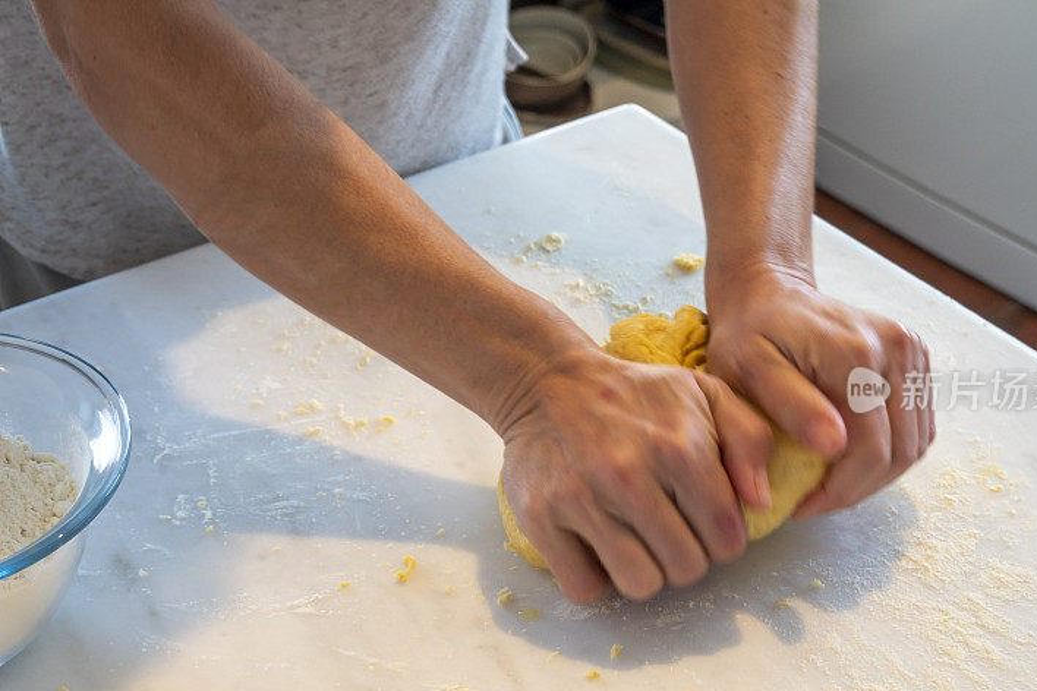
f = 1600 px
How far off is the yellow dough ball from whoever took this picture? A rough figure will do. The estimated depth of the yellow dough ball from the camera is 932 millimeters.
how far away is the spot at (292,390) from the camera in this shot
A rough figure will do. In this image, the depth of the spot at (292,390) is roughly 992 millimeters.
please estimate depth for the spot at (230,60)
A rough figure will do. From the look of it, the spot at (230,60) is 833 millimeters from the camera.
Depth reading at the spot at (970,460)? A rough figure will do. The z-distance from the camera to the spot at (970,460) is 929 millimeters.
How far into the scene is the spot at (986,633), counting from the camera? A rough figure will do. The distance from the camera to the spot at (986,633) comes out to 834 millimeters.
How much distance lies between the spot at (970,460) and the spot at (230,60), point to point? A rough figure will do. The real-world distance between the spot at (970,460) and the spot at (230,60) is approximately 469 millimeters.
